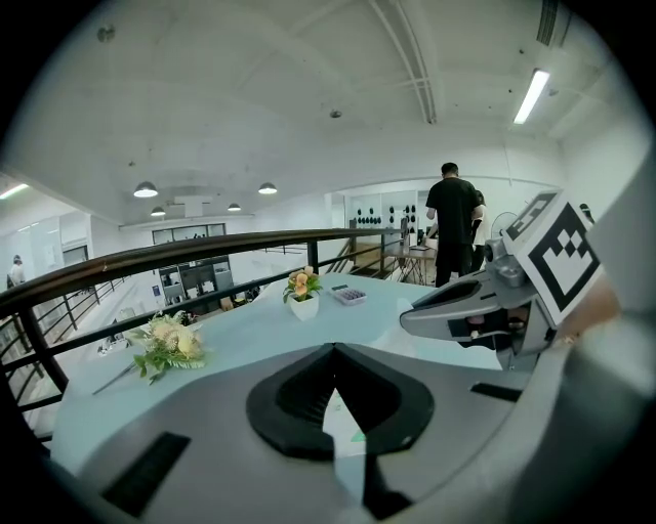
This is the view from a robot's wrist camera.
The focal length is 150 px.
Q1. Along the viewing direction, how far away is the person near (451, 221)? I need it in meters.
A1. 1.2 metres

Q2. Along the viewing direction, how far away is the surface at (339, 127)? I need it in meters.
A2. 2.9 metres

Q3. Along the viewing direction, how far away is the surface at (335, 146)? I need it in meters.
A3. 3.4 metres

